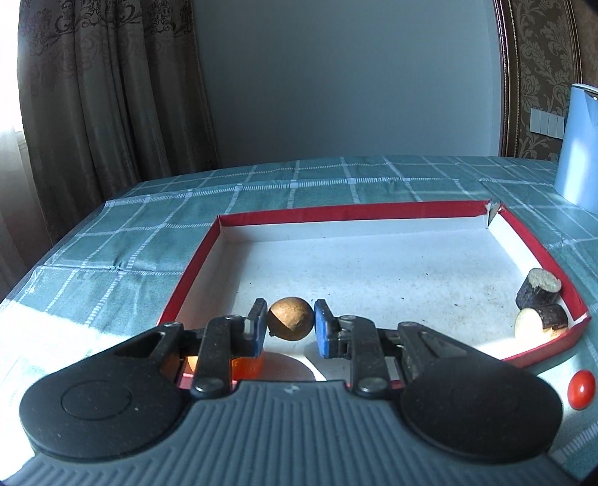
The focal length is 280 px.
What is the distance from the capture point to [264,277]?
24.3 centimetres

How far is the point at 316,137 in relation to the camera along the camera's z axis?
1.084 meters

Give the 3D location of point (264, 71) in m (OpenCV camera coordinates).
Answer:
(-0.115, -0.678, 0.991)

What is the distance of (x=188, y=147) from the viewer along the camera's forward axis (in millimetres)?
1064

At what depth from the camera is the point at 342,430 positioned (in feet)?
0.151

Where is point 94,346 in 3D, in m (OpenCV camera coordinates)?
(-0.169, 0.093, 0.180)

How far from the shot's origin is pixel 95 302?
230mm

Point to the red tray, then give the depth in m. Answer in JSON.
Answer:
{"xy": [338, 213], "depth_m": 0.280}

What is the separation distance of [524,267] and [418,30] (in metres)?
0.976

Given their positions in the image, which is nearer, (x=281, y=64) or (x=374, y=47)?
(x=374, y=47)

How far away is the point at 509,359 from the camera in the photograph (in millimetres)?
109

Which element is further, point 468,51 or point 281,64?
point 281,64

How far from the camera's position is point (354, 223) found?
28.0 cm

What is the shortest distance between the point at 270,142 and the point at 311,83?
31.4 cm

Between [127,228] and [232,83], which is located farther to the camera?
[232,83]

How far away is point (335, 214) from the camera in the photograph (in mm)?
281

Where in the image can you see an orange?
(245,365)

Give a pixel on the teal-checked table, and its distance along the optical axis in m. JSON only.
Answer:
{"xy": [123, 243], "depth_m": 0.331}

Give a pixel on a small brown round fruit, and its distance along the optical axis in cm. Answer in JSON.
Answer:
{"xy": [290, 319], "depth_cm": 13.2}

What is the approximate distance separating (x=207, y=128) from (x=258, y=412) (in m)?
1.284

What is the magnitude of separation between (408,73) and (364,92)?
19.1 cm
